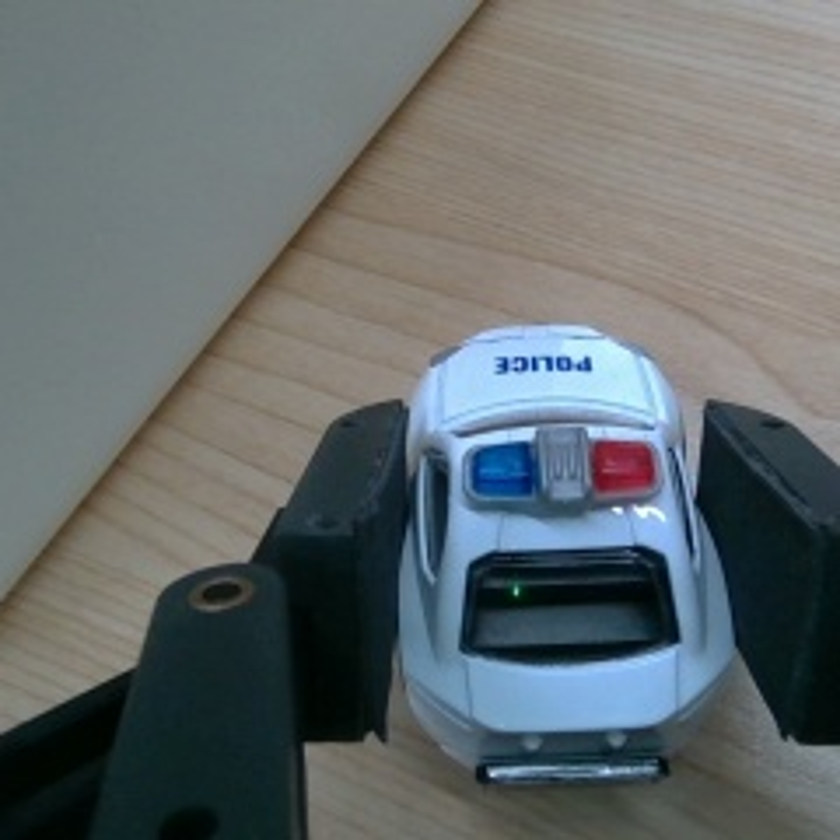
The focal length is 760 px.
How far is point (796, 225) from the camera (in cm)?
14.2
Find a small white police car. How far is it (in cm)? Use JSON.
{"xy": [565, 621], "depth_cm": 7.8}
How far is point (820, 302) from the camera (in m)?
0.135
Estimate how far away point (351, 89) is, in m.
0.148
